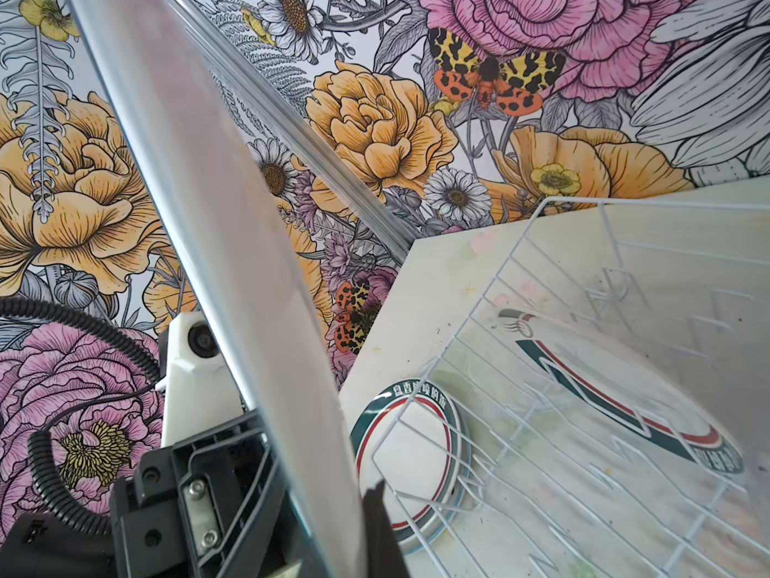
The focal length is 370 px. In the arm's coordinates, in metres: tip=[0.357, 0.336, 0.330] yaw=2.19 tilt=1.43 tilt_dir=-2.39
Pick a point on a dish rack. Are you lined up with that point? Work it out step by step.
Dish rack: at (586, 519)
Going straight down, the gripper lands: below the picture
Error right in the picture ≈ -0.019 m
Error up in the picture ≈ 0.099 m
Picture right, in the arm's axes = (cos(yaw), sin(yaw)) = (cos(2.19), sin(2.19)) = (-0.580, 0.814)
Picture up, in the arm's axes = (-sin(yaw), cos(yaw)) = (-0.814, -0.580)
Move = error right × picture right + error up × picture up = -0.019 × (-0.580, 0.814) + 0.099 × (-0.814, -0.580) = (-0.070, -0.073) m
Goal = tip + move = (0.357, 0.336) + (-0.070, -0.073) = (0.287, 0.263) m
Length of the move = √((-0.070)² + (-0.073)²) = 0.101 m
Lined up (within 0.02 m)? 0.101 ≥ 0.02, so no
